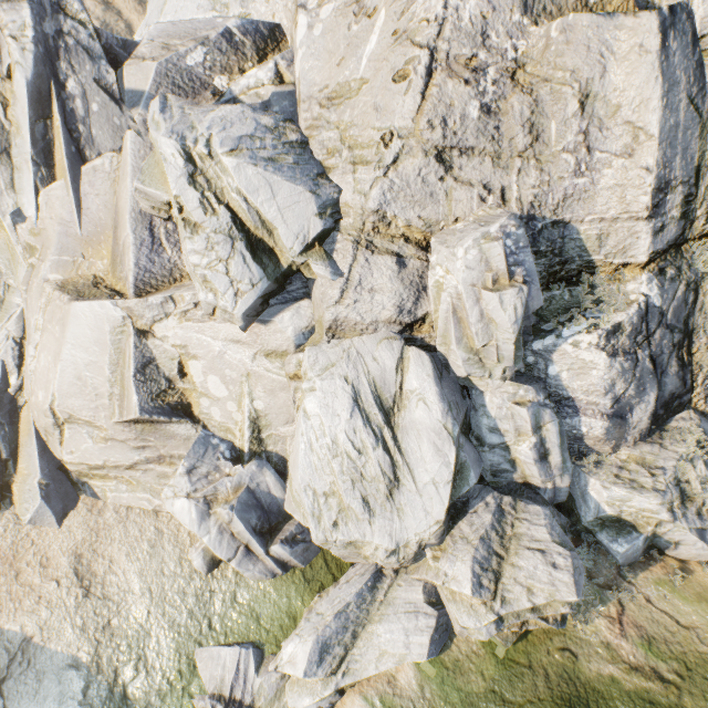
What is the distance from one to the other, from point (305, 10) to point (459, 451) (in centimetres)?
1282

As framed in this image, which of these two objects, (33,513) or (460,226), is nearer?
(460,226)

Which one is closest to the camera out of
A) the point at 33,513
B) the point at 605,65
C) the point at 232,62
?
the point at 605,65

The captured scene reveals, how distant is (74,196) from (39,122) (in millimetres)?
2284

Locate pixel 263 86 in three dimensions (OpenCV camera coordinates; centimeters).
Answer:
(-264, -784, 1038)

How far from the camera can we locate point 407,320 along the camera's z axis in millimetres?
9914

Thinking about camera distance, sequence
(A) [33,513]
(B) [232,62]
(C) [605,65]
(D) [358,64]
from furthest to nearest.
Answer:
1. (A) [33,513]
2. (B) [232,62]
3. (D) [358,64]
4. (C) [605,65]

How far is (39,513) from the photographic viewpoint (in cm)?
1235

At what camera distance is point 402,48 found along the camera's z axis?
8828 mm

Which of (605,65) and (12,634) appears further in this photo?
(12,634)

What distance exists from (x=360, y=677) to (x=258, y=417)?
24.9 feet

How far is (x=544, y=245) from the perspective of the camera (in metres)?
9.37

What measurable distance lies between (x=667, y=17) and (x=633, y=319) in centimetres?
653

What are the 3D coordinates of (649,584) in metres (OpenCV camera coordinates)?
(7.77, 6.05, 9.29)

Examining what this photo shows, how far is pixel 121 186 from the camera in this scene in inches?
433

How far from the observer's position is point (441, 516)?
916cm

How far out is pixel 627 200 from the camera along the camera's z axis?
28.2 feet

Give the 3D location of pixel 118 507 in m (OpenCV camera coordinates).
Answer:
(-8.38, 5.46, 12.62)

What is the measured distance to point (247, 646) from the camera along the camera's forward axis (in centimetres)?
1037

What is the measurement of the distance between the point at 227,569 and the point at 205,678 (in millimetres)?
2724

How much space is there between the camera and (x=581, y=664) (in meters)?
8.73

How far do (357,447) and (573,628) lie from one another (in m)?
7.25
